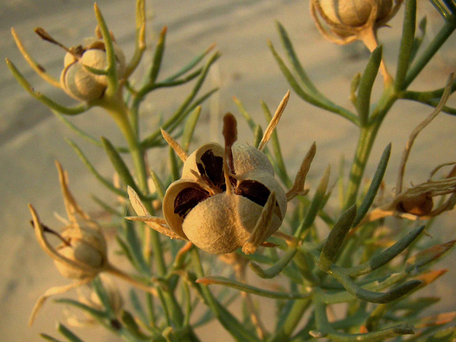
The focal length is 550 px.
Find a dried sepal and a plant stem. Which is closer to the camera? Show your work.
Dried sepal: pixel (261, 226), depth ≈ 4.1 cm
Plant stem: pixel (141, 174), depth ≈ 7.2 cm
Depths: 4.1 < 7.2
Closer: dried sepal
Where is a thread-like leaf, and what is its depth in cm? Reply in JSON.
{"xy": [250, 288], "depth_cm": 5.3}
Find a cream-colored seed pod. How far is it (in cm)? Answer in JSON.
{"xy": [225, 193], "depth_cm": 4.4}
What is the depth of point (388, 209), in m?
0.062
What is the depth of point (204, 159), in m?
0.047
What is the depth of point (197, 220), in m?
0.043
